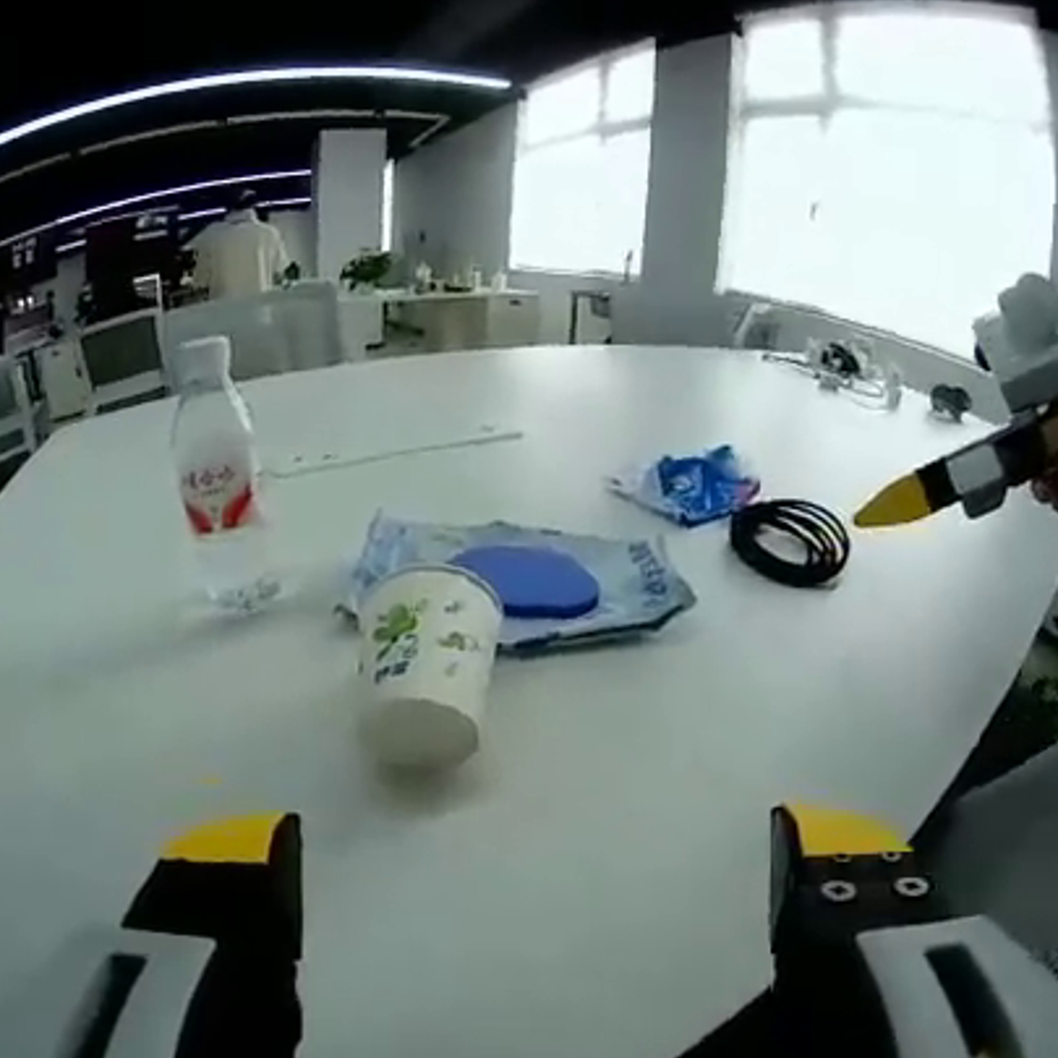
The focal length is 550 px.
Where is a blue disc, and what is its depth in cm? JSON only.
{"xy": [529, 583], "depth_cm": 35.5}
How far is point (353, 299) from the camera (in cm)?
294.9
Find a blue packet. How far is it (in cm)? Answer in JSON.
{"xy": [690, 484], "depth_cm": 50.4}
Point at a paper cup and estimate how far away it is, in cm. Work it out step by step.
Position in the image: (427, 664)
Edges: (361, 670), (492, 670)
Apparent span = 492 - 361 = 131 px
Actual span: about 5.7 cm
Distance from the camera = focal length * actual span / apparent span = 550 * 5.7 / 131 = 23.9 cm
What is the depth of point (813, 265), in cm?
207.5
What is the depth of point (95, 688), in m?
0.254
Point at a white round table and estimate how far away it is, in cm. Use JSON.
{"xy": [544, 816], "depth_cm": 22.2}
